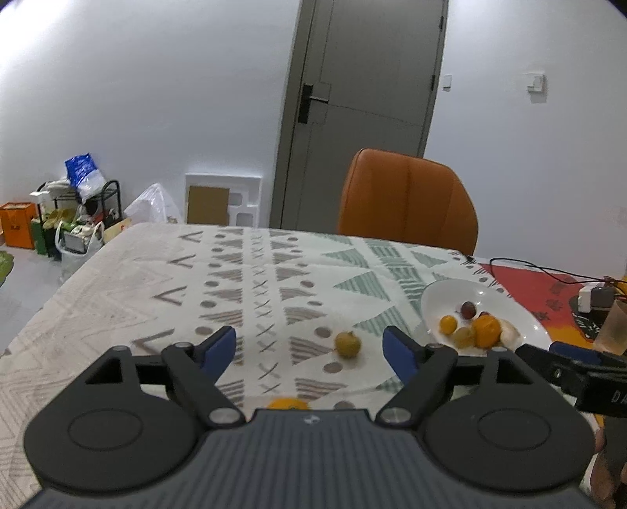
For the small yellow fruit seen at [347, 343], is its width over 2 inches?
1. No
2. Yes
1

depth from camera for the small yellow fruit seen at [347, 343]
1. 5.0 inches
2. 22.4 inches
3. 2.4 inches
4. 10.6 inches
4

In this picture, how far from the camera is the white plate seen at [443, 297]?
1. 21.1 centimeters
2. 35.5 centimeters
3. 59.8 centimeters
2

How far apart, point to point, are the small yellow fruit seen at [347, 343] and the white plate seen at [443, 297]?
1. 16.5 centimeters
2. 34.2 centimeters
1

